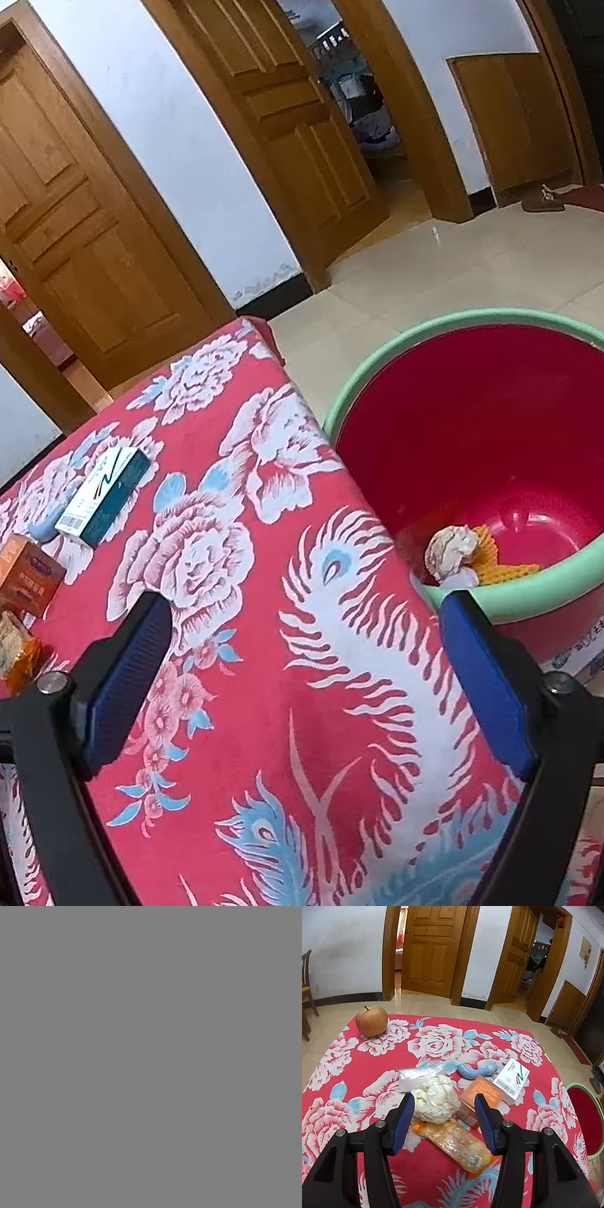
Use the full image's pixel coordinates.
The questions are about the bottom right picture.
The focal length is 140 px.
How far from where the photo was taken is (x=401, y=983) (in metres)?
1.848

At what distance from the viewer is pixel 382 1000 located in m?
1.563

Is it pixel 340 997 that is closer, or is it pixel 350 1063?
pixel 350 1063

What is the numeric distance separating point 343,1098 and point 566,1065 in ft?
6.392

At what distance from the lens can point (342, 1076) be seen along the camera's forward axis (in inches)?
7.41

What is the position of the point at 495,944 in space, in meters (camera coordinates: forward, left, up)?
(1.185, -0.496, 1.271)

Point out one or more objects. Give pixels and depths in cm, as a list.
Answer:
- crumpled white wad (436, 1099): 13.6 cm
- counter (438, 1043): 29.2 cm

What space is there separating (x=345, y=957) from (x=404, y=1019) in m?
1.718

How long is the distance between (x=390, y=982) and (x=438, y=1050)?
1.682 meters

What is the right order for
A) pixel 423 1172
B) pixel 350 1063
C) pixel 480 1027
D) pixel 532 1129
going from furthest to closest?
pixel 480 1027 → pixel 350 1063 → pixel 532 1129 → pixel 423 1172

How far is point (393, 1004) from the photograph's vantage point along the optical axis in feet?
5.049

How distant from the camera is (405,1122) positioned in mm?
88

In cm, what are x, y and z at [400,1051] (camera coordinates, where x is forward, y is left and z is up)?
(25.7, 9.9, 1.1)

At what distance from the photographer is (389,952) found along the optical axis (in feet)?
3.774

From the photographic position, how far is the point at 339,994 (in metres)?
1.331

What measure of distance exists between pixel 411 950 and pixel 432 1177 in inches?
84.82

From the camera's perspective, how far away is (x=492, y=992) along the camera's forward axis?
1.659 m
